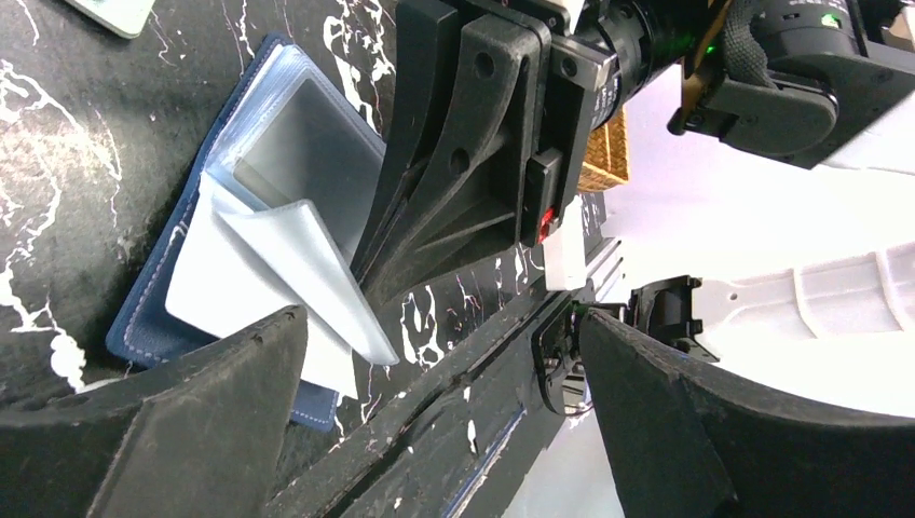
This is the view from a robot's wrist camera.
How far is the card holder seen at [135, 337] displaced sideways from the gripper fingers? About 3.9 inches to the left, I think.
